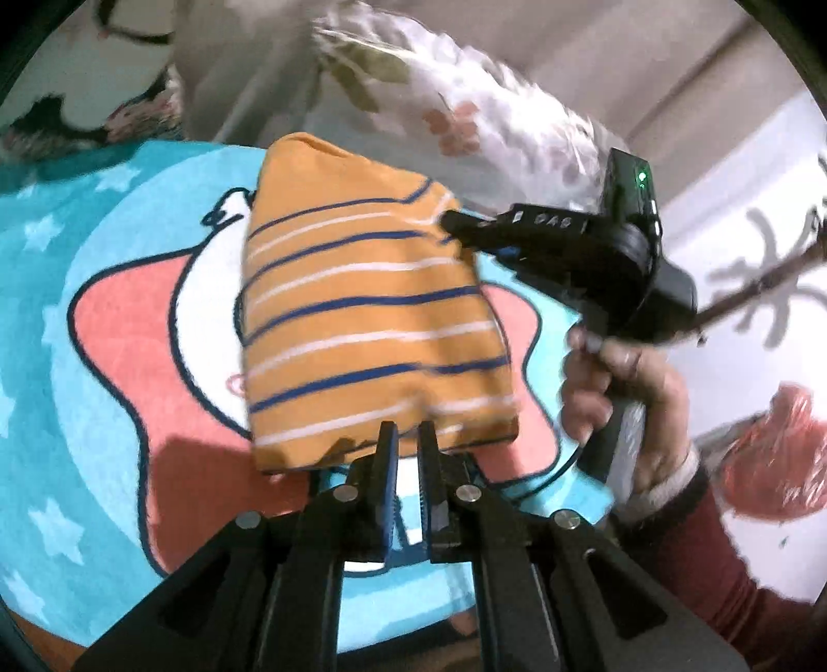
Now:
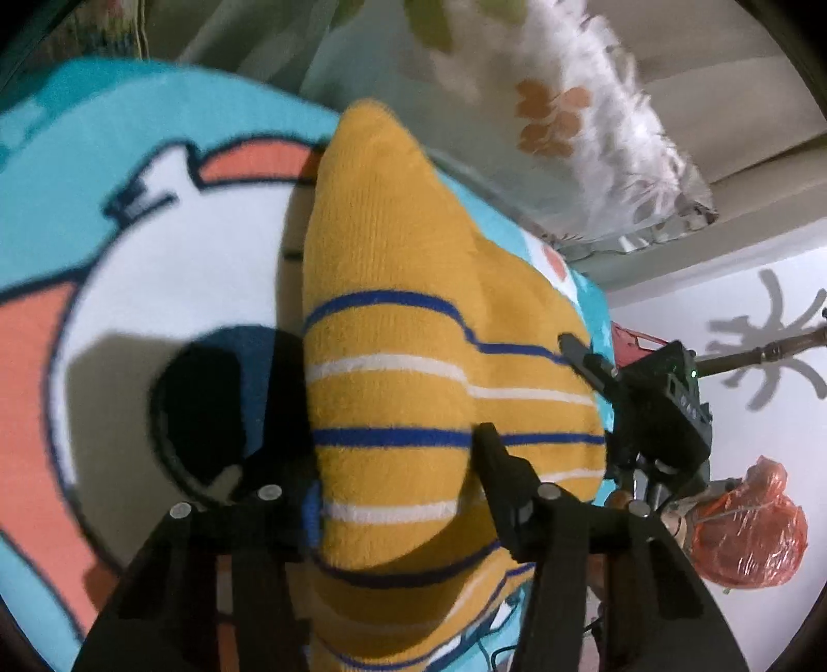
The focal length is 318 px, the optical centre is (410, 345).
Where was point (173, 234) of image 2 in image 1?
[245, 232]
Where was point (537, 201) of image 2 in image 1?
[477, 189]
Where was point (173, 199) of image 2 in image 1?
[241, 216]
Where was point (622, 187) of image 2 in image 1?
[537, 160]
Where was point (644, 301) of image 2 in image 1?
hidden
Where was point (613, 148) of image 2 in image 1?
[512, 133]
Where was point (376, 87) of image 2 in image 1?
[344, 141]
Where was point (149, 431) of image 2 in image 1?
[234, 317]
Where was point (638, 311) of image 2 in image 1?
hidden
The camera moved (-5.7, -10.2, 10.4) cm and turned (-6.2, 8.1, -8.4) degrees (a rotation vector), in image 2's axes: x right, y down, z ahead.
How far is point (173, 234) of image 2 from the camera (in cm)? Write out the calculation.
Same point in image 1: (245, 232)
Lens distortion: too large to triangulate
Estimated depth ≈ 11.0 cm
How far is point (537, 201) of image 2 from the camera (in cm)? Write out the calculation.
Same point in image 1: (477, 189)
Lens distortion: too large to triangulate
Estimated depth ≈ 28.3 cm
